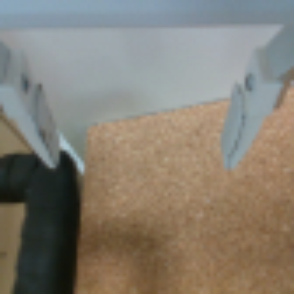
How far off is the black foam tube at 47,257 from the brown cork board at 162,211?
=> around 184 mm
